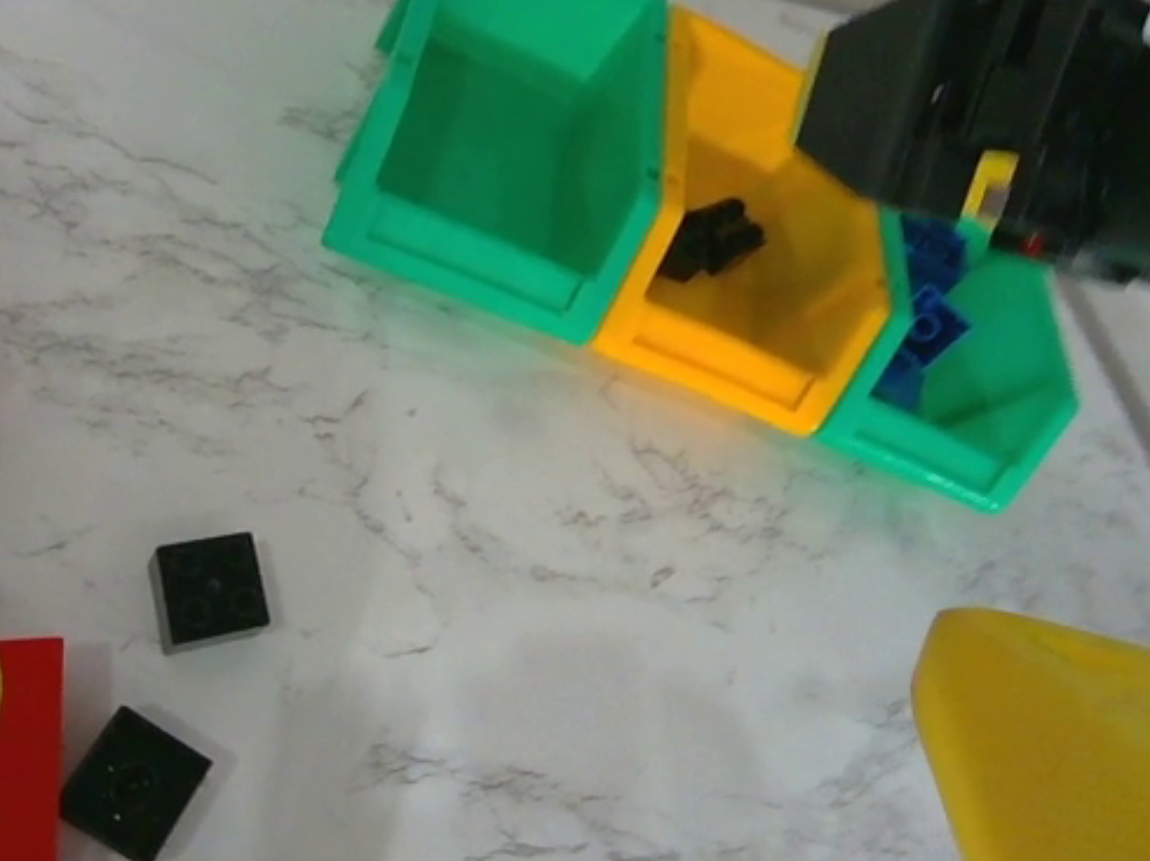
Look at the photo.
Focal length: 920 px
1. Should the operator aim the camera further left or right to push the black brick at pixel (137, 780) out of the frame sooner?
right
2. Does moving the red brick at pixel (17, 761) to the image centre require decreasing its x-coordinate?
no
